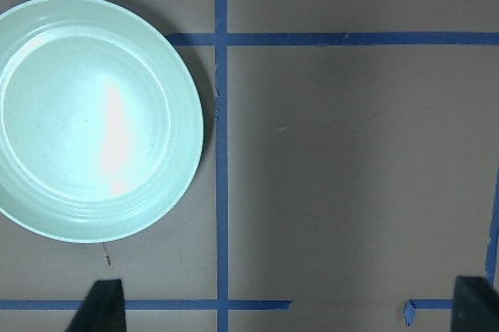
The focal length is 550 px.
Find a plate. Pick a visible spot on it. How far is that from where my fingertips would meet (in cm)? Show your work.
Where the fingertips would meet: pixel (287, 292), depth: about 15.9 cm
Plate: pixel (76, 109), depth: about 44.5 cm
Forward = object depth - fingertip depth = 44.5 - 15.9 = 28.6 cm
Right of the fingertips: about -15.1 cm
Down from the fingertips: about -7.9 cm
Total distance = sqrt(forward^2 + right^2 + down^2) = sqrt(28.6^2 + (-15.1)^2 + (-7.9)^2) = 33.3 cm
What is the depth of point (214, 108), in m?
0.447
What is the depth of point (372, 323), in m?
0.499
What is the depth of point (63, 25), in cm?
42.4
